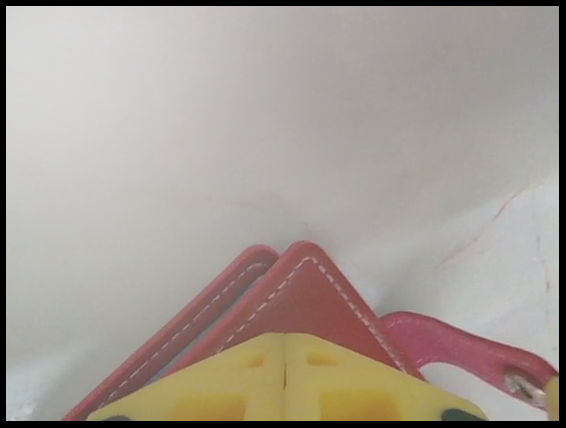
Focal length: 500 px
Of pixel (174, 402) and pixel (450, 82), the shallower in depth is pixel (174, 402).
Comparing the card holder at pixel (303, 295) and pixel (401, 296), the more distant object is pixel (401, 296).
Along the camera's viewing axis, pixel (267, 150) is 0.12 meters out.
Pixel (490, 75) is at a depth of 0.14 meters.
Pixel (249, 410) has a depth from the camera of 0.07 meters.
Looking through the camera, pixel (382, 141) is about 0.13 meters away.
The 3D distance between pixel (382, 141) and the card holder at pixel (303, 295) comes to 0.05 meters.
